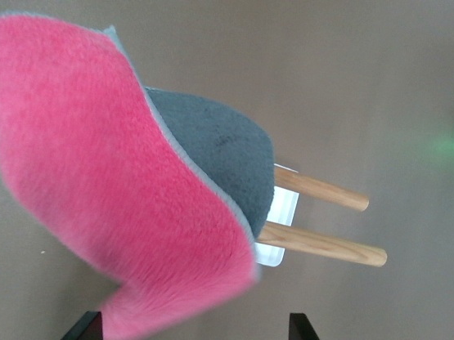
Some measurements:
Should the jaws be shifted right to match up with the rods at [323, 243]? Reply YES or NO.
YES
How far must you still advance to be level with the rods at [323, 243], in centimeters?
4.3 cm
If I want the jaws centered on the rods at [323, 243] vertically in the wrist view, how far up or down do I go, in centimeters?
up: 3.0 cm
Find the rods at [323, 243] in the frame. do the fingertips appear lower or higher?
lower
